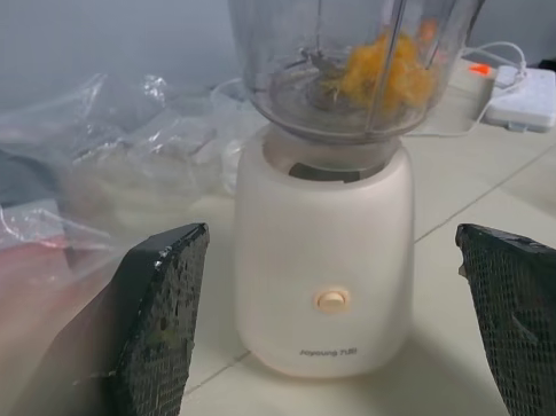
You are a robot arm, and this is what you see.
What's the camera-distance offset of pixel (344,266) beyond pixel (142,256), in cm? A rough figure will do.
19
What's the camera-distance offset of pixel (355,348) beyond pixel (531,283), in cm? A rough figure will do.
23
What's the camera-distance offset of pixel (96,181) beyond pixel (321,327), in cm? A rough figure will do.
18
